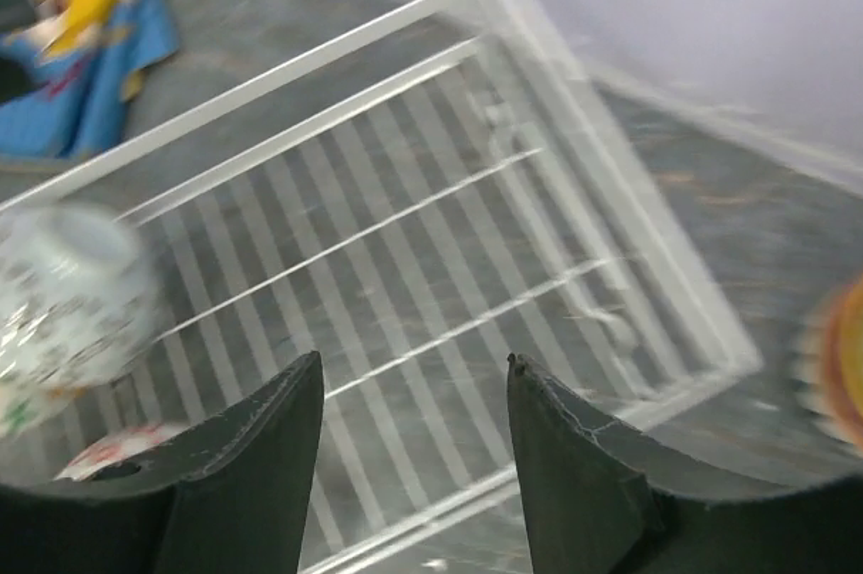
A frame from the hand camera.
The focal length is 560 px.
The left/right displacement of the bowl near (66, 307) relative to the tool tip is 17.7 cm to the left.
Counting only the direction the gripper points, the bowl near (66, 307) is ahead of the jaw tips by 9.5 cm.
